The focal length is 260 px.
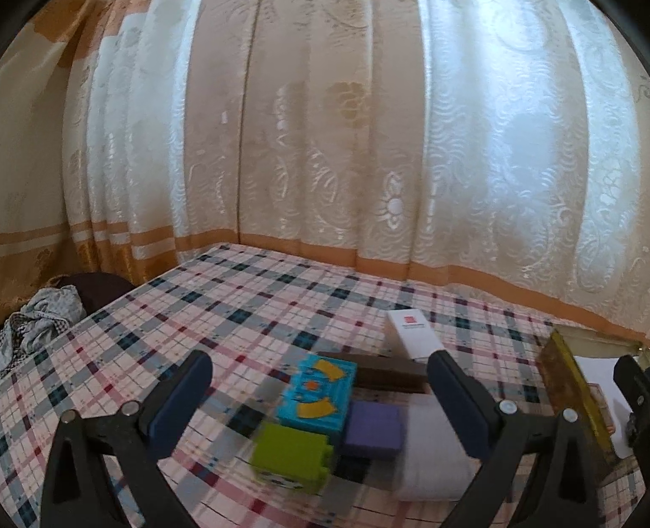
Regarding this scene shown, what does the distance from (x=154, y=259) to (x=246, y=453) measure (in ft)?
1.82

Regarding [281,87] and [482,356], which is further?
[281,87]

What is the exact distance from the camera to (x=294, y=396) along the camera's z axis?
15.5cm

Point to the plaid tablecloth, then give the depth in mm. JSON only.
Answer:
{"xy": [224, 294], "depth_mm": 322}

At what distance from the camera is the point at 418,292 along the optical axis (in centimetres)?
36.1

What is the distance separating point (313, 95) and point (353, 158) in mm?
119

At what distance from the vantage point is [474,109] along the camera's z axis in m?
0.27

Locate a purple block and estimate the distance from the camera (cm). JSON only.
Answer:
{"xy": [372, 429], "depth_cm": 14.4}

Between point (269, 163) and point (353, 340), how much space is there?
30.6 cm

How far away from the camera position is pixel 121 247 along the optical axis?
59.2 centimetres

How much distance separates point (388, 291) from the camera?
36.2cm

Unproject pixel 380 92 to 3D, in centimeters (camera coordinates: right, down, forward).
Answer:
(7.6, -23.3, 28.9)

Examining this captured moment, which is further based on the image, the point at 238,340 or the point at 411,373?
the point at 238,340

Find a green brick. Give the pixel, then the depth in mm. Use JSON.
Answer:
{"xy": [290, 457], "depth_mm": 113}

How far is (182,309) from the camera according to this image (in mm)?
279

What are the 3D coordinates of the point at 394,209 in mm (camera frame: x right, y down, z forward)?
(99, -78, 357)

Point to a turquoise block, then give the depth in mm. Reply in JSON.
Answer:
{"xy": [315, 397], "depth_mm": 156}

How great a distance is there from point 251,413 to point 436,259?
32.3 cm

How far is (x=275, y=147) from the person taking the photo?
38.4 centimetres

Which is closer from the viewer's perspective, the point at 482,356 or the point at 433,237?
the point at 482,356

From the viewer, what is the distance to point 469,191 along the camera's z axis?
321 mm
